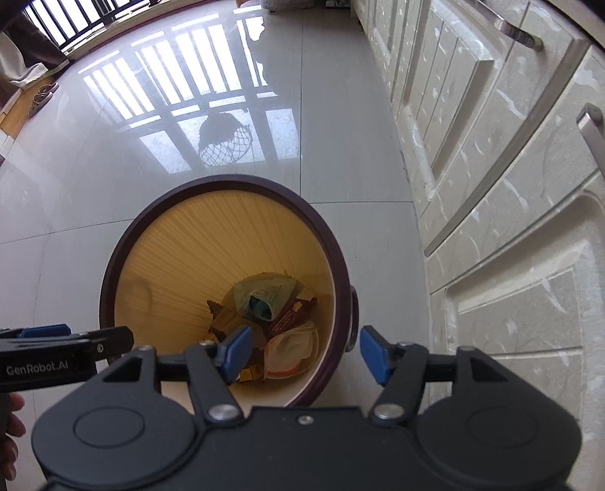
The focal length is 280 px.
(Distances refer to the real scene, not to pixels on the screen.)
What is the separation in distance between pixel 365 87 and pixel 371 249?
47.5cm

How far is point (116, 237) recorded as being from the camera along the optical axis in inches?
22.12

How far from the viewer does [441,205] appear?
334 millimetres

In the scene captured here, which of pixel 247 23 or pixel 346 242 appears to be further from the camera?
pixel 247 23

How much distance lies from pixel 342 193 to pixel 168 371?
509 millimetres

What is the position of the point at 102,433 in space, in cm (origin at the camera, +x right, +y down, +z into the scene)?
(-4.4, 3.7, 3.9)

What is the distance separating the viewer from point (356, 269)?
49.7 cm

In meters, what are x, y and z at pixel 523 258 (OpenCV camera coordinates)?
(0.168, -0.003, 0.174)

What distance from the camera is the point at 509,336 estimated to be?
0.186m

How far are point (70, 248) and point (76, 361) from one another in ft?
2.338

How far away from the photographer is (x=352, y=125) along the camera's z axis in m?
0.605

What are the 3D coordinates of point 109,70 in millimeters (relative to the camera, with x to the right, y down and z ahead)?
(-1017, -975, 901)

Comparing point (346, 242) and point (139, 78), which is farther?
point (139, 78)

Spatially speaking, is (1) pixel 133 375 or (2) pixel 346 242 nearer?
(1) pixel 133 375

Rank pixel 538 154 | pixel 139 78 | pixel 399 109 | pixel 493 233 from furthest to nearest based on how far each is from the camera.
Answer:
pixel 139 78 > pixel 399 109 > pixel 493 233 > pixel 538 154

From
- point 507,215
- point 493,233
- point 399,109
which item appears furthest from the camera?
point 399,109

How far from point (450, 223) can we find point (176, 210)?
31.7cm

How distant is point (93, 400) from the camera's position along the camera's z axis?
4.8 cm

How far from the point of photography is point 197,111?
67.1 centimetres

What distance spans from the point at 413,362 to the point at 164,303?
326 millimetres

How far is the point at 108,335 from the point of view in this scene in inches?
5.34

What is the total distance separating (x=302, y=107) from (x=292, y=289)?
1.547 feet

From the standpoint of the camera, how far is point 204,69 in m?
0.751
